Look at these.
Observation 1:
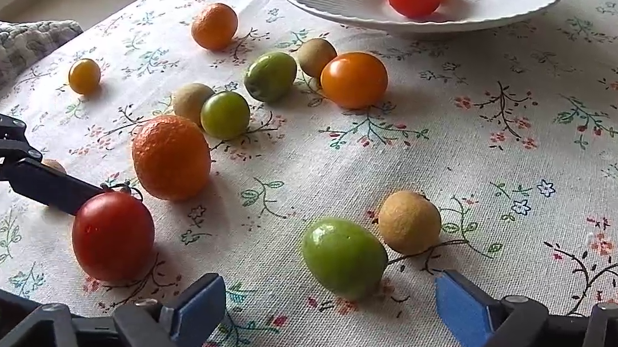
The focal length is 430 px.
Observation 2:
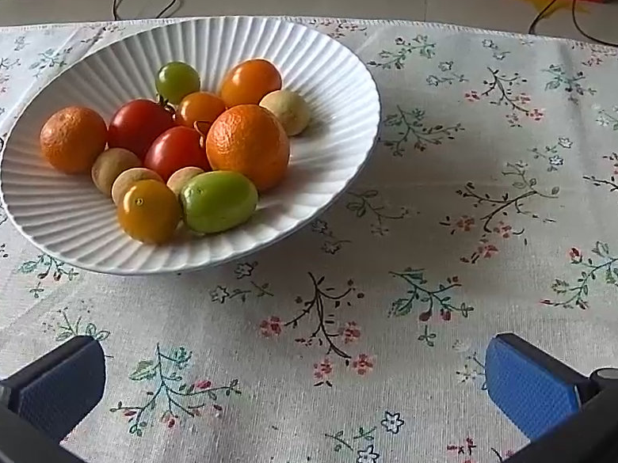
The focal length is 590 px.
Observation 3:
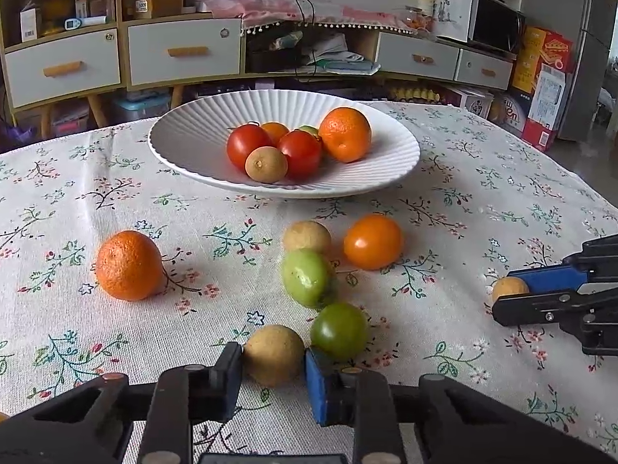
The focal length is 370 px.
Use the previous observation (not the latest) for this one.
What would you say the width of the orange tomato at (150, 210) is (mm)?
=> In reality, the orange tomato at (150, 210) is 27 mm wide.
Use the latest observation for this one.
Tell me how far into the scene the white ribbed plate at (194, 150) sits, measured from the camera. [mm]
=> From the lens, the white ribbed plate at (194, 150) is about 276 mm away.
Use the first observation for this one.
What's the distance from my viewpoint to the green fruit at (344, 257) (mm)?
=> From the lens, the green fruit at (344, 257) is about 149 mm away.
